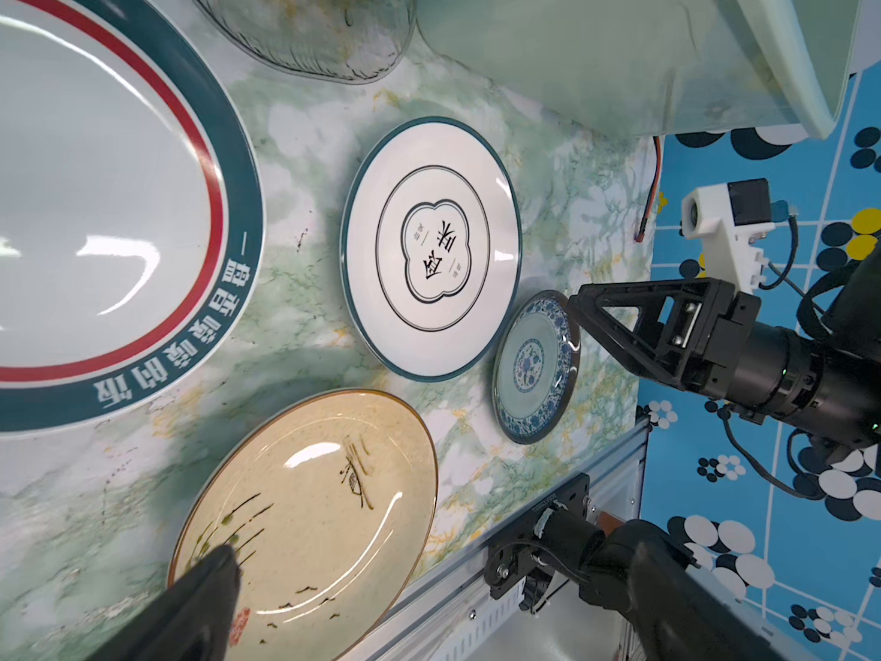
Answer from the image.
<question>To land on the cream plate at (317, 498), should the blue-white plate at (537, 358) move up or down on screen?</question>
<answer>Down.</answer>
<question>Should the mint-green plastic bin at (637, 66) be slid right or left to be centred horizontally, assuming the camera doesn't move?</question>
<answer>Left.</answer>
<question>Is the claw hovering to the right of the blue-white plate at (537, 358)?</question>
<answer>Nope.</answer>
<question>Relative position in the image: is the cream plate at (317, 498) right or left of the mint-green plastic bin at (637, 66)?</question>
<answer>Left.</answer>
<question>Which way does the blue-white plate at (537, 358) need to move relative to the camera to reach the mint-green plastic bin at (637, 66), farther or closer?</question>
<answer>Closer.</answer>
